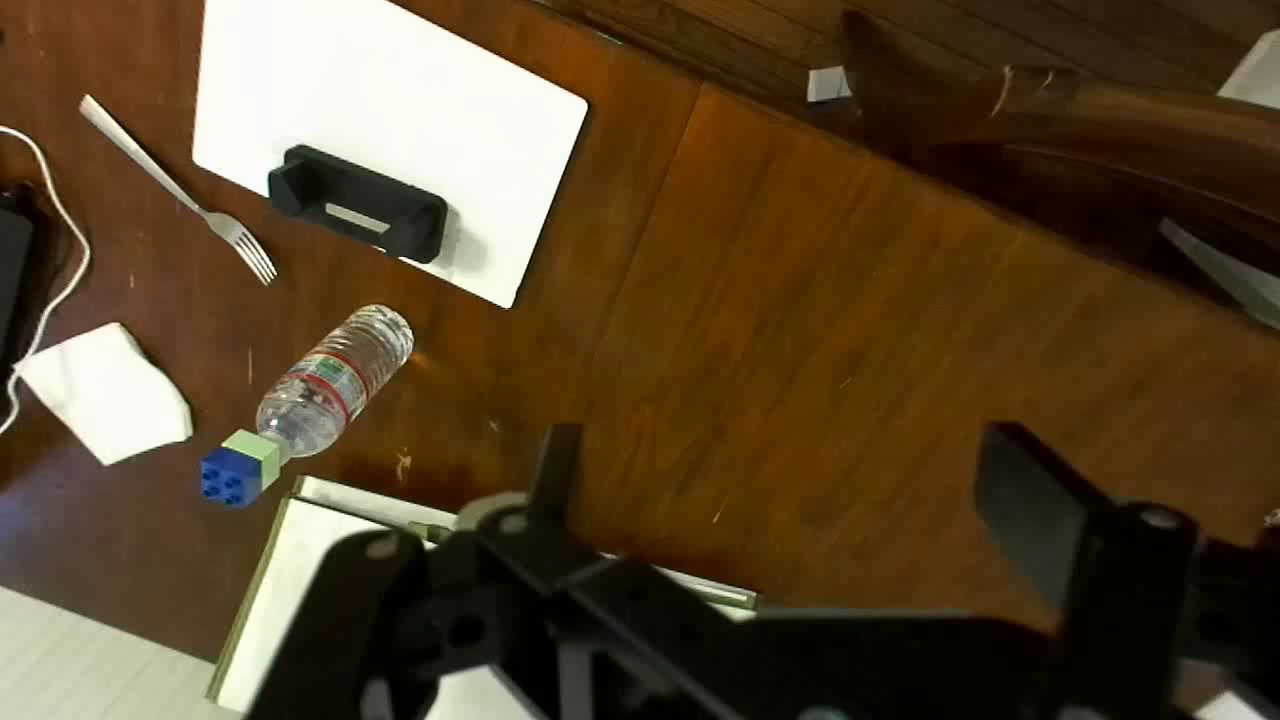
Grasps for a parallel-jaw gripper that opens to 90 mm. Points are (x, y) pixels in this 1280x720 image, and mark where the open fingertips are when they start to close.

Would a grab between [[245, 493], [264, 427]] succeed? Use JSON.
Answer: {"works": true}

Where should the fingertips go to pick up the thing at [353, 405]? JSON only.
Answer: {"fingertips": [[195, 421], [309, 482]]}

